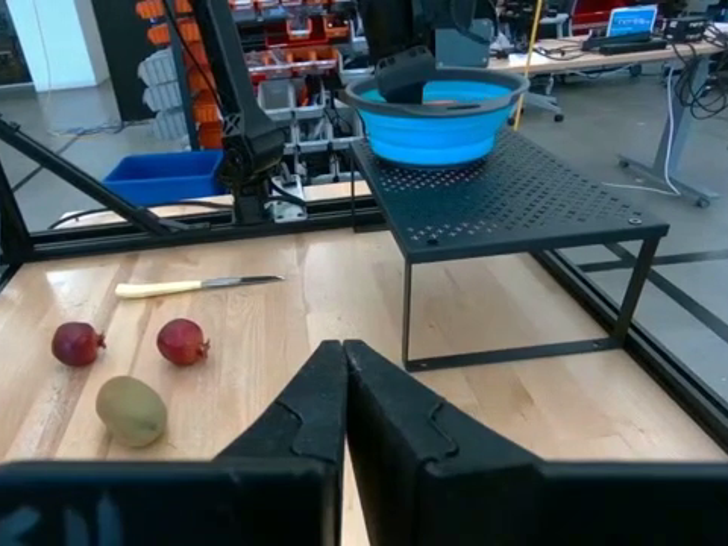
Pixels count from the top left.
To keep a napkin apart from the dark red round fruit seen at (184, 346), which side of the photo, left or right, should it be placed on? right
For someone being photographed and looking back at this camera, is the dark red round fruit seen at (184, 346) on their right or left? right
